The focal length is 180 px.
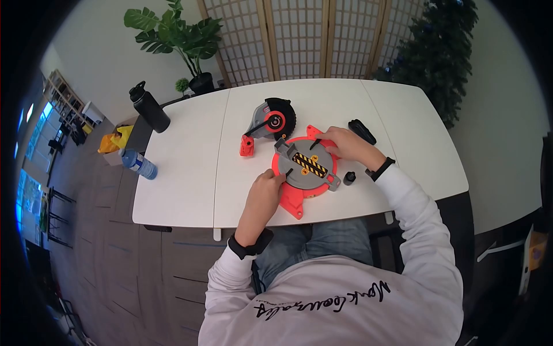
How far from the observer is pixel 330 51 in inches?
42.93

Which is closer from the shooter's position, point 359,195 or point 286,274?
point 286,274

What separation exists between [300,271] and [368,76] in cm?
165.3

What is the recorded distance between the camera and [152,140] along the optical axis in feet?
2.166

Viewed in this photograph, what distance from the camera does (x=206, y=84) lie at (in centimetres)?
111.8

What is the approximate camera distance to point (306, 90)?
66.8 cm

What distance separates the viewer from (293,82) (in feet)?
2.263

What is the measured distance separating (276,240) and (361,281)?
0.324 metres

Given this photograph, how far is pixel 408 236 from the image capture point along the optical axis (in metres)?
0.301

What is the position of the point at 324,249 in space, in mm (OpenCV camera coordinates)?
(128, 234, 524)

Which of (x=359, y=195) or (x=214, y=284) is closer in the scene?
(x=214, y=284)

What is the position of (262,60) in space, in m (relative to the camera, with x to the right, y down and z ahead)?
(-0.176, -0.894, 1.147)

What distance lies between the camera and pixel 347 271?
0.350m

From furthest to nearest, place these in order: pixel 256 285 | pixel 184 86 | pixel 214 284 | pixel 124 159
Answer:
pixel 184 86 > pixel 256 285 > pixel 124 159 > pixel 214 284

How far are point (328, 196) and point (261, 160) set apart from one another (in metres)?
0.235

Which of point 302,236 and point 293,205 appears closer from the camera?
point 293,205

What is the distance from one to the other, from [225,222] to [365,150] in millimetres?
423

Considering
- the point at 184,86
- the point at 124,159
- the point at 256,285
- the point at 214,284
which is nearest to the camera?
the point at 214,284

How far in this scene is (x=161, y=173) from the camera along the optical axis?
1.923 ft

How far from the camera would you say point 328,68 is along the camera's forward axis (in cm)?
125.6

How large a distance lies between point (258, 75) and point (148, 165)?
1.146m

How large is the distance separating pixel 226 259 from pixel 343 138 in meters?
0.393

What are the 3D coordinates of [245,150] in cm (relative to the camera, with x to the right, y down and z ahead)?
(-12.0, -7.9, 52.4)
